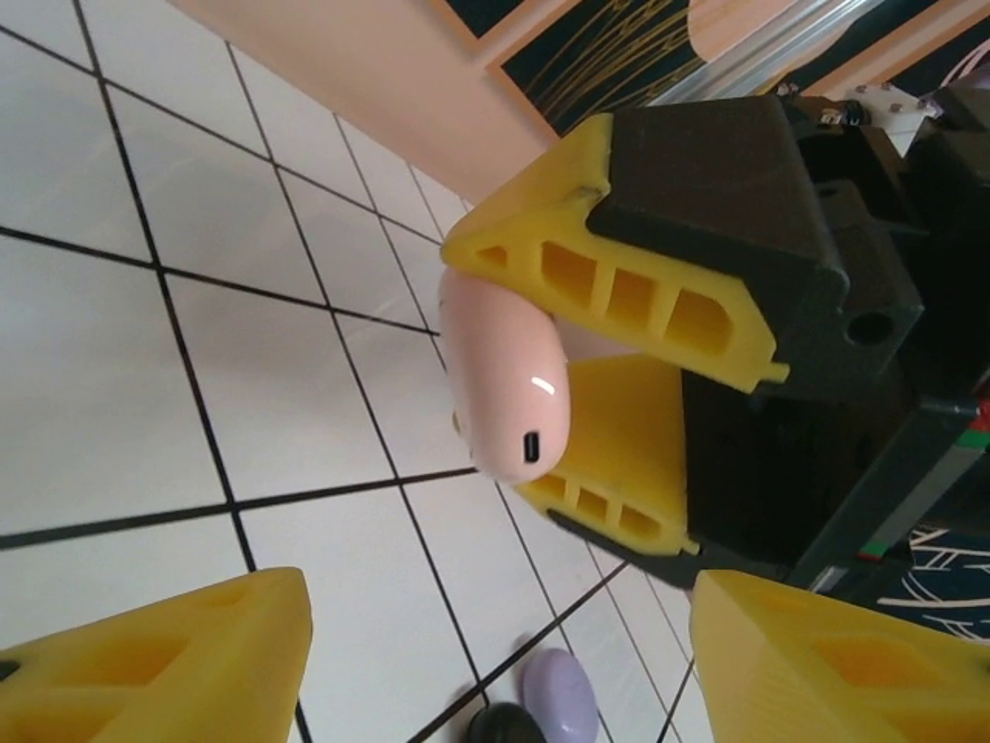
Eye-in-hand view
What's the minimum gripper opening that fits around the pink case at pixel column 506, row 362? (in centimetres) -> 2.3
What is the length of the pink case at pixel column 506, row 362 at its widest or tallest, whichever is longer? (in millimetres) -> 38
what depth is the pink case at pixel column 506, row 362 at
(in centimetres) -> 11.1
